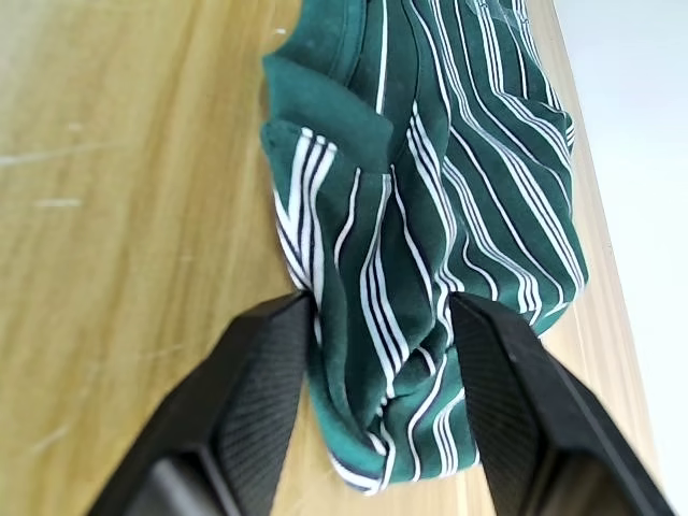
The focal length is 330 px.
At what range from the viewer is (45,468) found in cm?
6.7

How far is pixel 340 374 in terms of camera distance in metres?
0.100

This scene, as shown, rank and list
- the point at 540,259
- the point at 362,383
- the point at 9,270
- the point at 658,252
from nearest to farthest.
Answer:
the point at 9,270 → the point at 362,383 → the point at 540,259 → the point at 658,252

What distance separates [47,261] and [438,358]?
118mm

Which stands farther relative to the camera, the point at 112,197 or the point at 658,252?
the point at 658,252

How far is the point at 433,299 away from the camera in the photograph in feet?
0.415

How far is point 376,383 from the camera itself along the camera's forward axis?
0.348ft

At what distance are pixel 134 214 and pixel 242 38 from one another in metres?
0.076

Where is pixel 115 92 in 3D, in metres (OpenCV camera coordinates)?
(-0.064, -0.050, 0.088)

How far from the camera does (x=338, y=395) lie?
9.9 cm

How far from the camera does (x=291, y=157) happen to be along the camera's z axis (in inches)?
4.19

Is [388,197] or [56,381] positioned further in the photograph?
[388,197]

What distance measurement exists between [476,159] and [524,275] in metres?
0.076

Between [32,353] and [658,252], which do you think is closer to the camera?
[32,353]

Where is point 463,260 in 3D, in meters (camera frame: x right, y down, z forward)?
(0.056, -0.007, 0.160)

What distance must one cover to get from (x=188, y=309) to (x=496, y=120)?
22.7 centimetres

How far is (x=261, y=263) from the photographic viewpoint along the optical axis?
10.4 cm

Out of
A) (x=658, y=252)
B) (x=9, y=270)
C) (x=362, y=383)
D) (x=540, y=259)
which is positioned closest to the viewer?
(x=9, y=270)

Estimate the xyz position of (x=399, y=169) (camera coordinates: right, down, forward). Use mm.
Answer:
(22, -46, 142)

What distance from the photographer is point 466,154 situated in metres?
0.196

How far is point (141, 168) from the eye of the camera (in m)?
0.089

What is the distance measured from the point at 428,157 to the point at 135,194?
0.113 m
